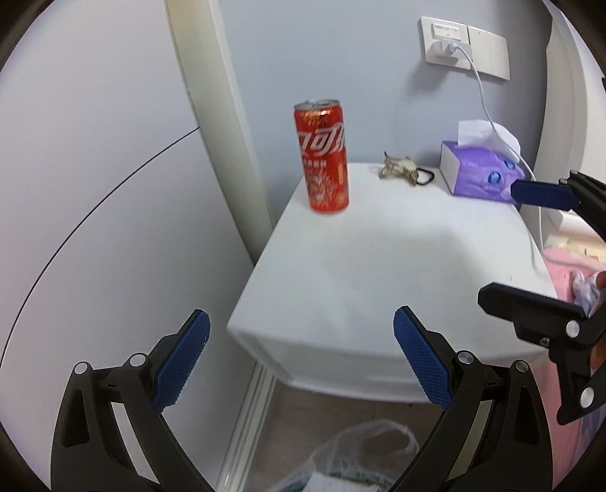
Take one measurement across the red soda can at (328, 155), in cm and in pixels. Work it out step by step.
Real size ~ 5.2 cm
Opposite edges: (301, 159), (346, 154)
Size in pixels = sqrt((346 - 301)**2 + (159 - 154)**2) = 45 px
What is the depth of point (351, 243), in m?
0.26
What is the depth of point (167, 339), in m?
0.08
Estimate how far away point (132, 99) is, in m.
0.20
